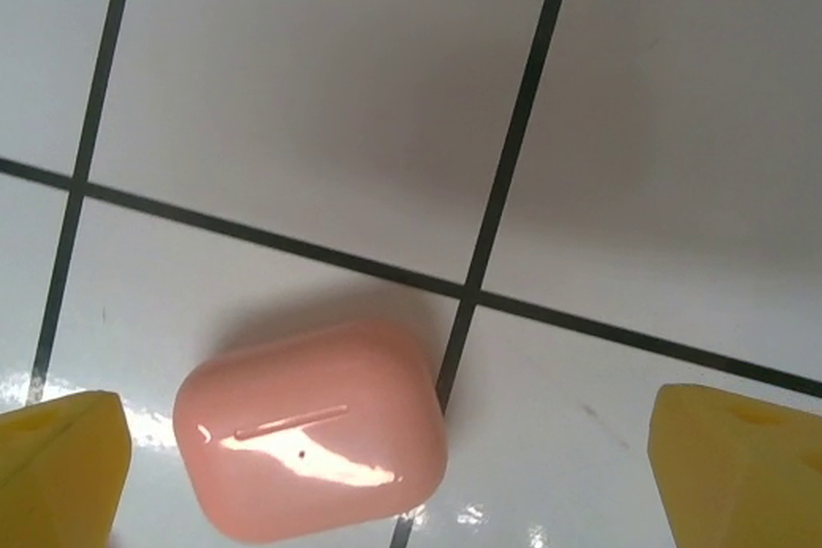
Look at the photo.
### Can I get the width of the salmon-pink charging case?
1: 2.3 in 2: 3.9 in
1

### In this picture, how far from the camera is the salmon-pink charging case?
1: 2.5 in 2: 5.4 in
2

